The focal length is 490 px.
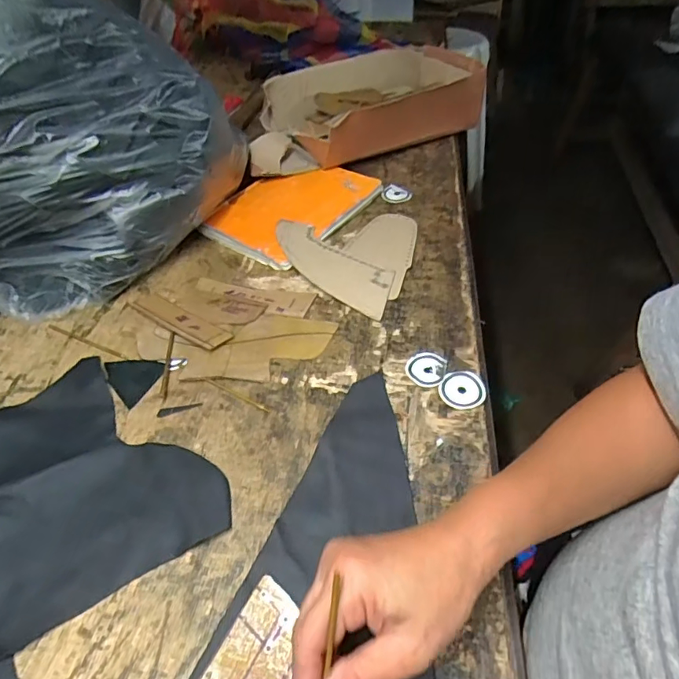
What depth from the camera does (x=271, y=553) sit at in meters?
0.336

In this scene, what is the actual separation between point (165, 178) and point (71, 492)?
0.973 ft

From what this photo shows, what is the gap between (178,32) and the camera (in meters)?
1.051

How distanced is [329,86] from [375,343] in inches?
19.78

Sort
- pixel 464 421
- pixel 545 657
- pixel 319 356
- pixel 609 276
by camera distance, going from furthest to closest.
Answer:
pixel 609 276
pixel 319 356
pixel 464 421
pixel 545 657

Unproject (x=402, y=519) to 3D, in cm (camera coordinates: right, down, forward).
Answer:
(4.5, 12.7, 34.9)

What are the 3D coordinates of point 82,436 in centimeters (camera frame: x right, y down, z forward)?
(-20.5, 7.7, 40.1)

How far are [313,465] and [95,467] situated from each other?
0.164 meters

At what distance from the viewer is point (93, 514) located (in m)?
0.355

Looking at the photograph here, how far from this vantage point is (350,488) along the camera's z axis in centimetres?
36.4

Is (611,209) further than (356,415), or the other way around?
(611,209)

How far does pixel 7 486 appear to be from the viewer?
370mm

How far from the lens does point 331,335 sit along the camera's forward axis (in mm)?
473

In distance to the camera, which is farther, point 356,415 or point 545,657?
point 356,415

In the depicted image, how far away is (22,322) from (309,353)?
29.4 cm

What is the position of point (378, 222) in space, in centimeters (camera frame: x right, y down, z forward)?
(4.8, -14.3, 60.3)

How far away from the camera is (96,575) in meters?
0.330

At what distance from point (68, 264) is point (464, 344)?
39.1cm

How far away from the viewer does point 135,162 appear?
47.0cm

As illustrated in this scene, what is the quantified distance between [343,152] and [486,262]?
122.0 centimetres

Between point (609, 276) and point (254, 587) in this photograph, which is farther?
point (609, 276)

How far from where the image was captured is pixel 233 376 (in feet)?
1.459

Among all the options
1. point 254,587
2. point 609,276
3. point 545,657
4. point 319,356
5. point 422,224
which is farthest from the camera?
point 609,276
